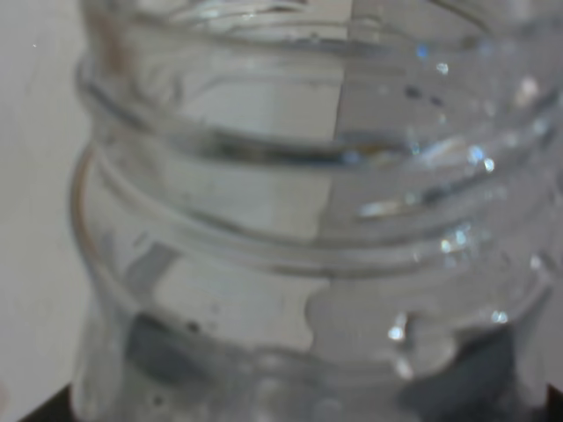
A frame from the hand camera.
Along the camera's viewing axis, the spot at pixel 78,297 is 24.9 centimeters out.
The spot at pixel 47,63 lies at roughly 22.3 centimeters from the camera.
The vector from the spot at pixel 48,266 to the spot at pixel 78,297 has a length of 2.1 centimeters.
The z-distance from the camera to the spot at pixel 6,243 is 22.3 centimeters.
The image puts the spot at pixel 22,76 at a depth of 21.5 centimeters.
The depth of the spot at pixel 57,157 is 23.6 centimeters.
